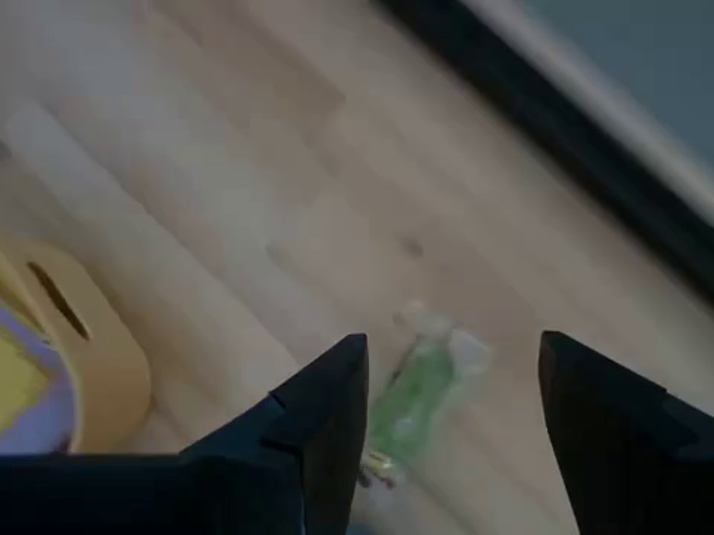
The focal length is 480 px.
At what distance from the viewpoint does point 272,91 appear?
0.219 metres

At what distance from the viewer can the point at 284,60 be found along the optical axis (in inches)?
8.67

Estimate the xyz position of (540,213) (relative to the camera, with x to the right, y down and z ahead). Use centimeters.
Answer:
(7.8, -2.3, 19.9)

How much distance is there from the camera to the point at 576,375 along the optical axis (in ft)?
0.259

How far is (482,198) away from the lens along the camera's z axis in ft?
0.666

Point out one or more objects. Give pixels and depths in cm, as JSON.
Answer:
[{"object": "yellow tray", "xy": [6, 373], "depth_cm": 16.4}, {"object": "black frame rail", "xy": [616, 195], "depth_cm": 18.3}]

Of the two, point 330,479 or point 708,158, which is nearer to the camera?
point 330,479

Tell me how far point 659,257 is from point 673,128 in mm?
58

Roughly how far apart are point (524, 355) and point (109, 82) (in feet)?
0.723

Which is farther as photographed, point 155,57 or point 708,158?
point 155,57

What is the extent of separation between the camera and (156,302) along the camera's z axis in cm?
21.5

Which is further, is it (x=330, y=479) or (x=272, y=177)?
(x=272, y=177)

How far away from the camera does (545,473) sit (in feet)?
0.617

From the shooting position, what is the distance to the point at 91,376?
15.6 centimetres

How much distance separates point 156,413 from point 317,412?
0.542ft

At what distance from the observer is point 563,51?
8.10 inches

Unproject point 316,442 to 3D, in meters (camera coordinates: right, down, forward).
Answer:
(-0.005, 0.024, 0.066)
